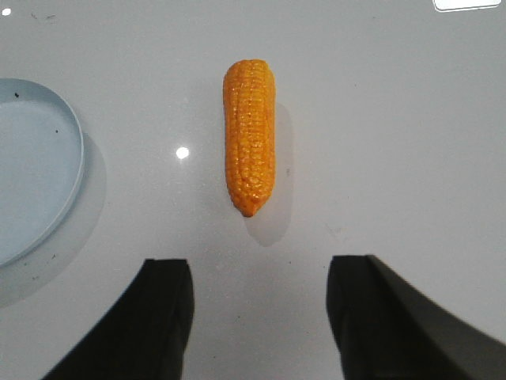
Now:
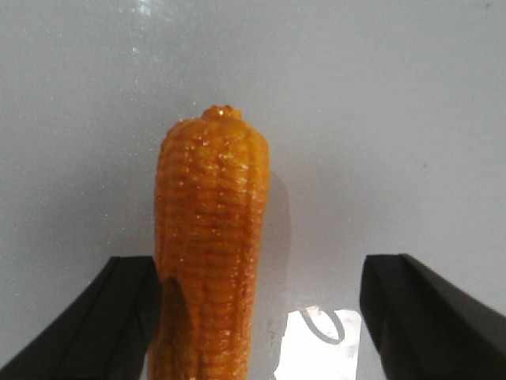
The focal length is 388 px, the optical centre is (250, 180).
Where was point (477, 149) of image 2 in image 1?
[385, 74]
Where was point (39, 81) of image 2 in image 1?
[162, 79]
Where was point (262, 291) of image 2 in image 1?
[281, 152]
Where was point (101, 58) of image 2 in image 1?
[190, 66]
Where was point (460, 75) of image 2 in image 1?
[368, 47]
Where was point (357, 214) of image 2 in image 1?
[327, 111]
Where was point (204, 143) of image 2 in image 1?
[243, 61]
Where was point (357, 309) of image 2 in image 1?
[334, 154]
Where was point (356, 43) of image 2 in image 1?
[313, 42]
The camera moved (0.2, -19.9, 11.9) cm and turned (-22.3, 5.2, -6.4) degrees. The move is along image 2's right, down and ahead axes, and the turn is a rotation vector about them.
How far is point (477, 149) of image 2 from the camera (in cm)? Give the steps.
Match in image 1: (385, 74)
Lens distortion: small
Without the rotation = (385, 74) rotated by (22.3, -5.2, 6.4) degrees = (391, -93)
Parallax in y = -93 - 149 = -242 px
Pixels from centre = -93 - 180 = -273 px
Depth = (focal length * move down - pixels from centre * move ahead) / parallax = (388 * (-19.9) - (-273) * 11.9) / (-242) = (-7721.2 - (-3248.7)) / (-242) = -4472.5 / (-242) = 18.5 cm
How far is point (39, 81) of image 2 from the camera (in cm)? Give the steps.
Match in image 1: (162, 79)
Lens distortion: small
Without the rotation = (162, 79) rotated by (22.3, -5.2, 6.4) degrees = (125, -132)
Parallax in y = -132 - 81 = -213 px
Pixels from centre = -132 - 180 = -312 px
Depth = (focal length * move down - pixels from centre * move ahead) / parallax = (388 * (-19.9) - (-312) * 11.9) / (-213) = (-7721.2 - (-3712.8)) / (-213) = -4008.4 / (-213) = 18.8 cm
